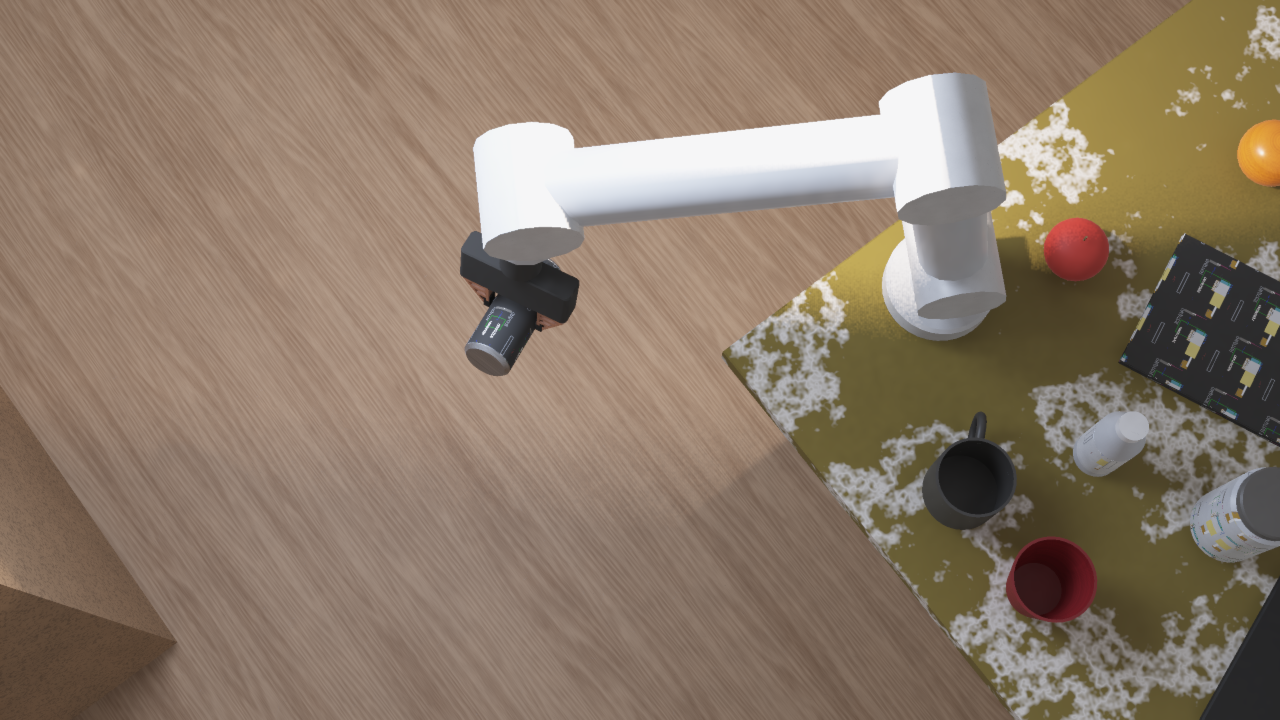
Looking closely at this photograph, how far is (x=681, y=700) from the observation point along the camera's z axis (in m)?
2.35

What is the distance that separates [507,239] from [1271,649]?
0.91 metres

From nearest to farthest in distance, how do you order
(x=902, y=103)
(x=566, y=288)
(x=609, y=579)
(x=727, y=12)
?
(x=902, y=103) < (x=566, y=288) < (x=609, y=579) < (x=727, y=12)

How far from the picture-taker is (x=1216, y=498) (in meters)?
1.67

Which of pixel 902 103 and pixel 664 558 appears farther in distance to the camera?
pixel 664 558

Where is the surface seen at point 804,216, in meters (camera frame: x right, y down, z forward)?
(0.257, -0.224, 2.538)

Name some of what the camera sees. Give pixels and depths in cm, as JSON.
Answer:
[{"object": "mug", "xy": [969, 480], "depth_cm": 175.2}]

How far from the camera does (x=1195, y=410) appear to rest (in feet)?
5.83

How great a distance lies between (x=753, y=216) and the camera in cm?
253.8

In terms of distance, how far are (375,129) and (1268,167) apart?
53.86 inches

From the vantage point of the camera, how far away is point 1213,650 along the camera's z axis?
1.71 metres

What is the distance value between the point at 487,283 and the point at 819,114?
1.07 m

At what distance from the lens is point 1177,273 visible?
1807 mm

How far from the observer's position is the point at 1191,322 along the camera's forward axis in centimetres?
179.3

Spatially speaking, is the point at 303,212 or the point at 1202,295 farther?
the point at 303,212

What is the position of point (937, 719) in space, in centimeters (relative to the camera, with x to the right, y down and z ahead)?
(42.8, 51.7, 234.1)

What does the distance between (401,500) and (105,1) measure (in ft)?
3.16

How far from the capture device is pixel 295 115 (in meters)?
2.58
